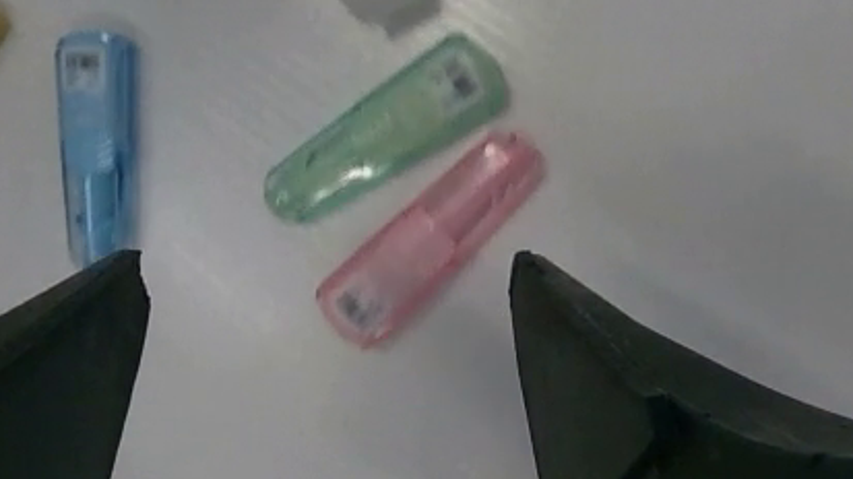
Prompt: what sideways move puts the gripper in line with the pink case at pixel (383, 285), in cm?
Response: 1.4 centimetres right

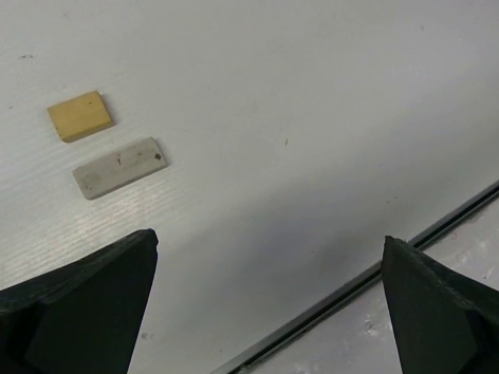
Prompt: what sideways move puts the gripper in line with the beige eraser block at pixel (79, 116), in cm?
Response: 12.1 centimetres left

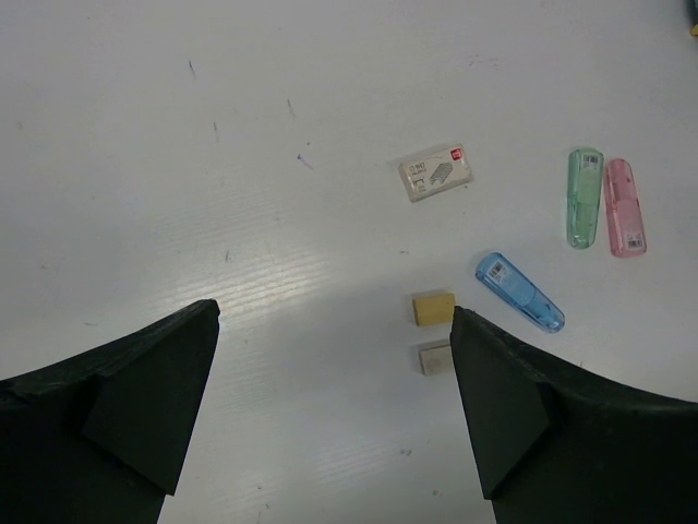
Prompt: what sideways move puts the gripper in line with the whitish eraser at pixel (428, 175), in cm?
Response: 6.8 centimetres right

